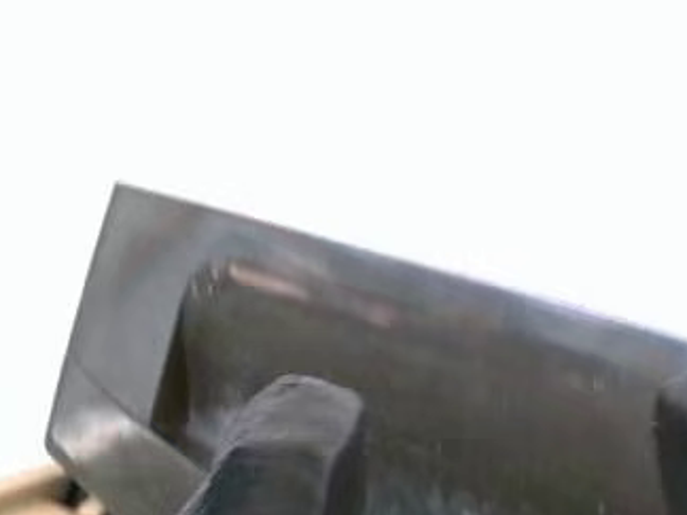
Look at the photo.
### Which is at a greater distance from the camera, the spot at pixel (677, 475) or the spot at pixel (145, 350)? Answer in JSON.
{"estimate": "spot at pixel (145, 350)"}

### Find the real distance, not the image one, between the spot at pixel (128, 236) and the spot at pixel (145, 350). Use millimeters. Answer in JSON.
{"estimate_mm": 46}

### Who is nearer to the camera, the spot at pixel (128, 359) or the spot at pixel (552, 308)? Answer in JSON.
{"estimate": "spot at pixel (552, 308)"}

### Out of the spot at pixel (141, 304) and the spot at pixel (562, 397), which one is the farther away? Answer in JSON.
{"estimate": "spot at pixel (141, 304)"}

